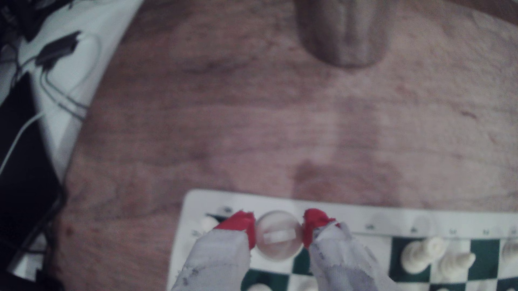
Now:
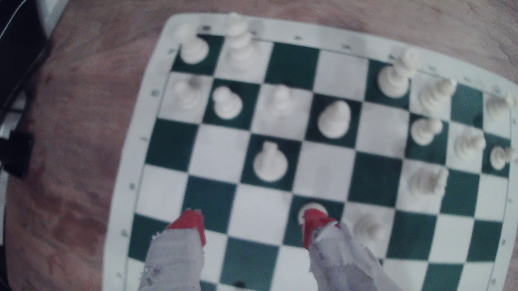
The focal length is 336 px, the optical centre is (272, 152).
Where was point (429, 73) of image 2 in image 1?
[449, 238]
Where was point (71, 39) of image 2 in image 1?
[87, 194]
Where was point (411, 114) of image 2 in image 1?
[431, 285]
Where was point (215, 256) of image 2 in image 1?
out of view
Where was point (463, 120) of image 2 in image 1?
[479, 276]
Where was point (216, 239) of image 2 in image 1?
out of view
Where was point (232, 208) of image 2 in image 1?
out of view
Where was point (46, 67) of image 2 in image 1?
[64, 217]
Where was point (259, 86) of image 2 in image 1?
[288, 276]
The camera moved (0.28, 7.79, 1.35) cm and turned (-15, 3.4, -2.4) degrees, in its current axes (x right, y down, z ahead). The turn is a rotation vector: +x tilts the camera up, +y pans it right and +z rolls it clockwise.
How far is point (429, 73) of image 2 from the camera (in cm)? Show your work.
Same point in image 1: (449, 238)
Lens distortion: too large to triangulate
Estimated depth ≈ 23.6 cm
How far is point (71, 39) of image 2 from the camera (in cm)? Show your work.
Same point in image 1: (87, 194)
Lens distortion: too large to triangulate
Estimated depth ≈ 26.6 cm
